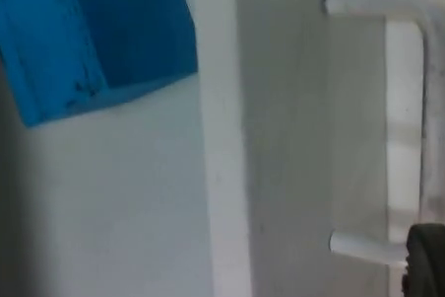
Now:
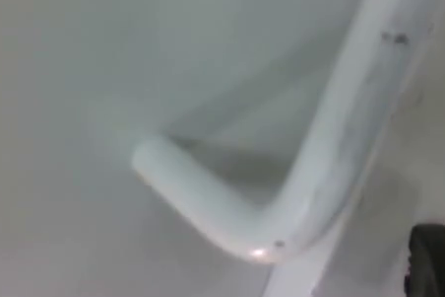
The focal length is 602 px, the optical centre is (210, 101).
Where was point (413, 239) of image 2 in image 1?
on the gripper
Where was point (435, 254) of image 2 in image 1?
on the gripper
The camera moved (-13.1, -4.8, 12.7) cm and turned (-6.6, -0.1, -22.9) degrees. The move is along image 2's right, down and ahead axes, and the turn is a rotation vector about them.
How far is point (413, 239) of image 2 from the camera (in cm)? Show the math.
In image 1: it moves with the camera, so can't triangulate
Estimated depth ≈ 11.7 cm
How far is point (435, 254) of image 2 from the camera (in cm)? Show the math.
In image 1: it moves with the camera, so can't triangulate
Estimated depth ≈ 10.3 cm
